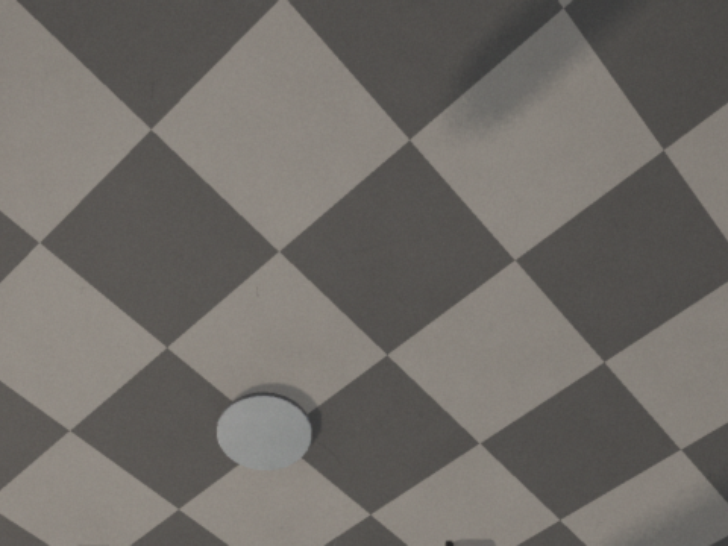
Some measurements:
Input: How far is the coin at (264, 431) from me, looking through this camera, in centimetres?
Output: 18.1 centimetres
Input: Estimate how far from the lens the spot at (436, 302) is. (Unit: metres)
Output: 0.168 metres
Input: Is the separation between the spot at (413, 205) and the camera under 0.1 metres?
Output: No
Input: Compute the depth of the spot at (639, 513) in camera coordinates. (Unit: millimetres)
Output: 205 millimetres
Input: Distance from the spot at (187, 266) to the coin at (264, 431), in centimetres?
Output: 5.2 centimetres
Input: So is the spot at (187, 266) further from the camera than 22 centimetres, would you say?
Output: No
